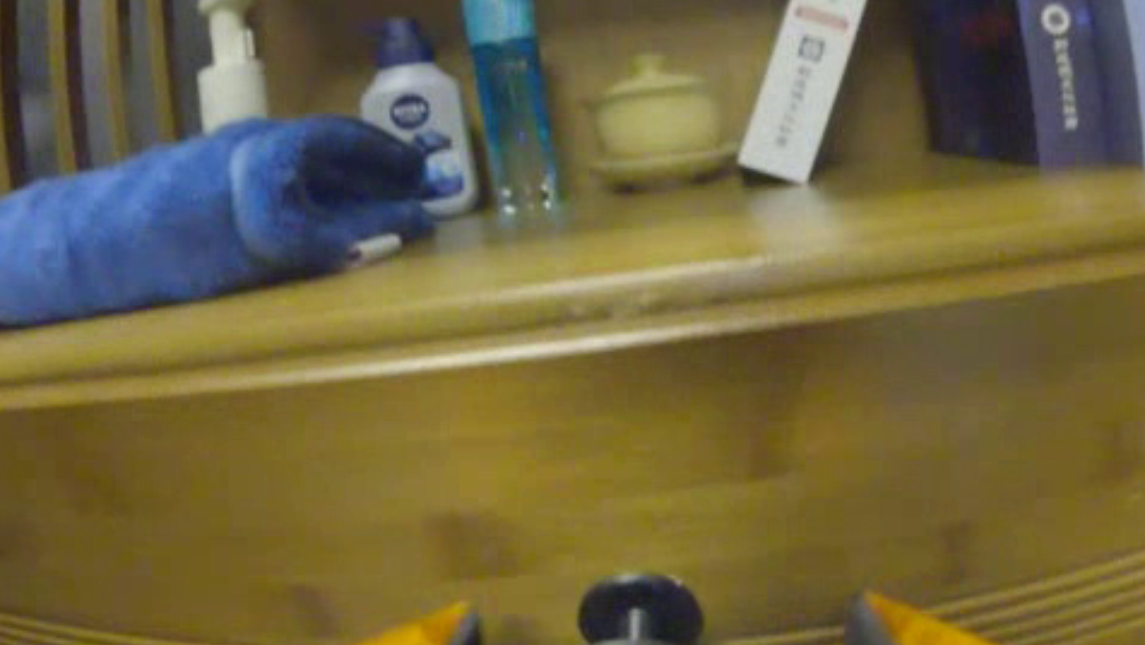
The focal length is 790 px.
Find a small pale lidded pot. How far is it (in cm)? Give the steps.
Pixel: (655, 119)
Edges: (592, 132), (717, 110)
Apparent span = √((717 - 592)² + (132 - 110)²) = 127 px
Real span ≈ 6.7 cm
Distance from the camera = focal length · real span / apparent span = 790 · 6.7 / 127 = 41.7 cm
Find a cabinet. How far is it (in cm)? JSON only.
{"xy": [75, 624], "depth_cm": 17.1}
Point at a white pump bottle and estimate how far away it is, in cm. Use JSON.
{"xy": [229, 58], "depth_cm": 38.6}
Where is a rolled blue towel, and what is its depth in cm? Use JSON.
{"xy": [184, 215], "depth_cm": 21.7}
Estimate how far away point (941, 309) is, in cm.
15.8
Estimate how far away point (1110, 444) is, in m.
0.165
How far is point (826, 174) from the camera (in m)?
0.382
